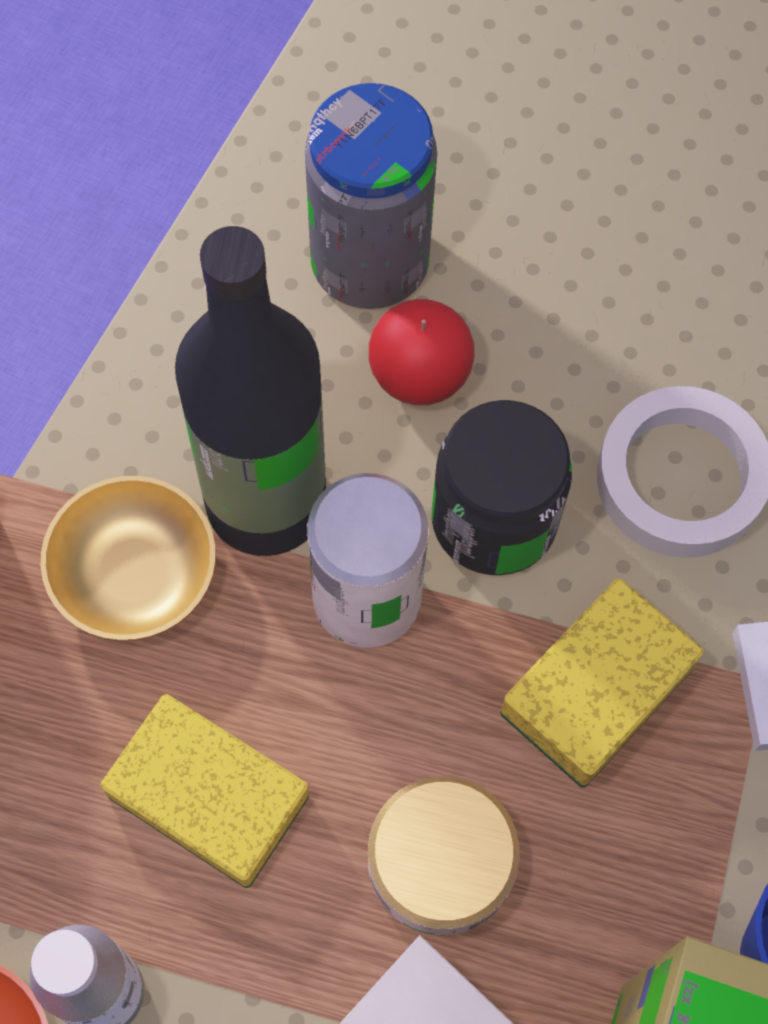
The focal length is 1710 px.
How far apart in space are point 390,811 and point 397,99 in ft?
1.352

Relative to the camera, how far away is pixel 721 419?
41.92 inches

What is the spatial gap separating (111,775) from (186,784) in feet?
0.141

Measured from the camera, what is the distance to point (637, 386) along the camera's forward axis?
43.27 inches

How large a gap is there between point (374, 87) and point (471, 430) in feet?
0.695

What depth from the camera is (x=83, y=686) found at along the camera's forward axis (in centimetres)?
102.1

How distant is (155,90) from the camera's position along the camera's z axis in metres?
1.901

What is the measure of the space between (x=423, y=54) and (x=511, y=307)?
0.206 metres

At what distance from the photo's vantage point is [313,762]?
100.6 cm

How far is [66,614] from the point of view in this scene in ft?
3.302

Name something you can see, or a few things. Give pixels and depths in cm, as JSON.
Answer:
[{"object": "bowl", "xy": [128, 558], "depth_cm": 104.7}]

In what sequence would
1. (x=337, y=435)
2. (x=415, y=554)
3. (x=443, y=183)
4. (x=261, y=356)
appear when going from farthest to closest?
1. (x=443, y=183)
2. (x=337, y=435)
3. (x=415, y=554)
4. (x=261, y=356)

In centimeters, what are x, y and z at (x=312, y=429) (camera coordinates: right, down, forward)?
(-3.9, -4.5, 92.3)

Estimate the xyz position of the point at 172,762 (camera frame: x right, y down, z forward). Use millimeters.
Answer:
(-121, 143, 975)

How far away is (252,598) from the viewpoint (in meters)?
1.043

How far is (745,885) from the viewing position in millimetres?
983

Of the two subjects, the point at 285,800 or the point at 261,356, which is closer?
the point at 261,356

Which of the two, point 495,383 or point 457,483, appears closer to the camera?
point 457,483
